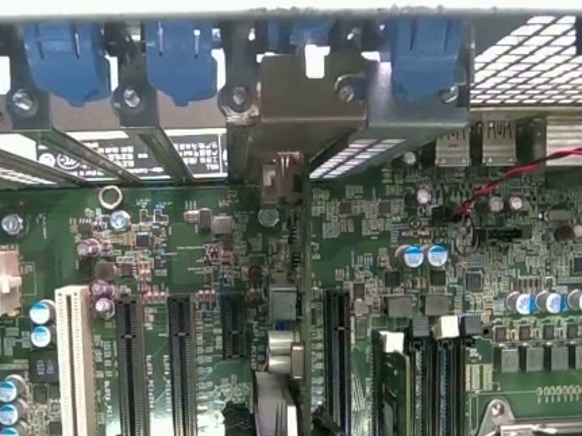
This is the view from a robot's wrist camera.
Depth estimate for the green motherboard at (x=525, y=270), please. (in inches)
The green motherboard at (x=525, y=270) sits about 8.8in away.
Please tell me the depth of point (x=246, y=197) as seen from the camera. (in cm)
Roughly 21.2cm.
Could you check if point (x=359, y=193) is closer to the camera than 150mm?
no
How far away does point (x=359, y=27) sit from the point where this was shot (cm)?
10.3cm or so.
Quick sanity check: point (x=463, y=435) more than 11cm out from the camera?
yes
